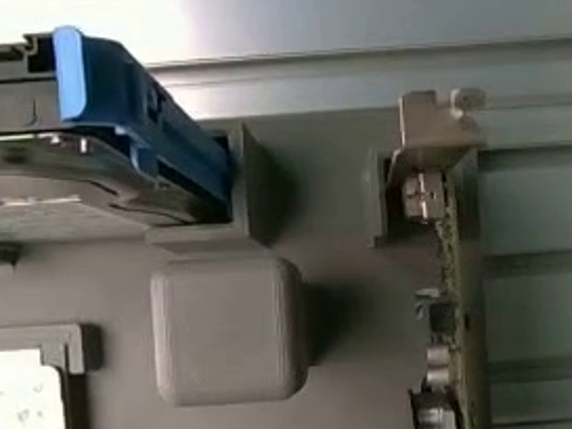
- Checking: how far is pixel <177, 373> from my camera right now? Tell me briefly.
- Pixel <177, 373> lies at roughly 6.5 inches from the camera.
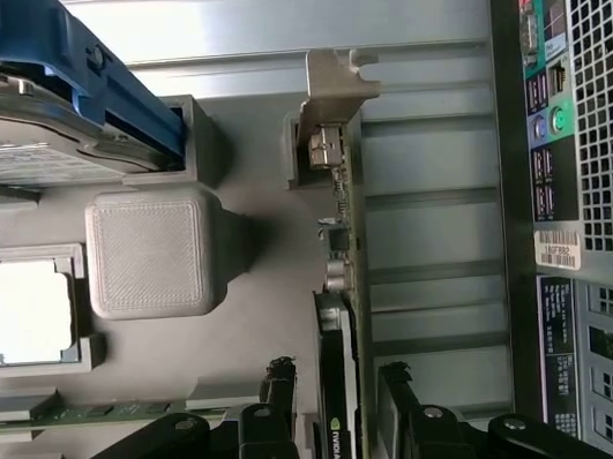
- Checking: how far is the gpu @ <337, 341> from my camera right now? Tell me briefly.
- The gpu @ <337, 341> lies at roughly 6.5 inches from the camera.
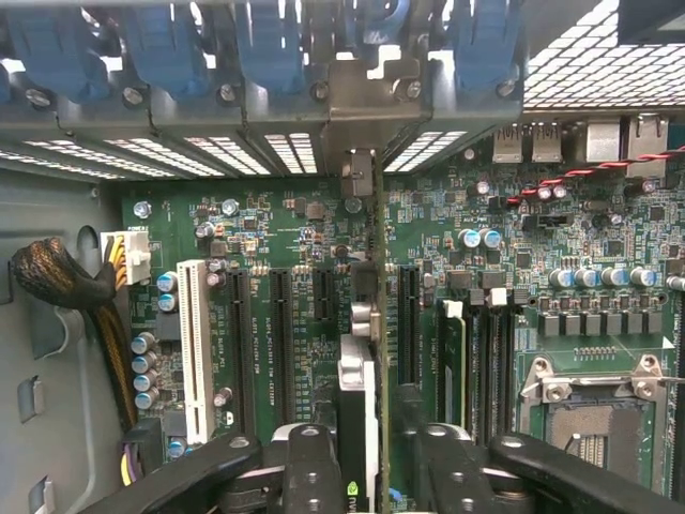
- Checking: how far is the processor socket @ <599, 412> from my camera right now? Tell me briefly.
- The processor socket @ <599, 412> lies at roughly 8.3 inches from the camera.
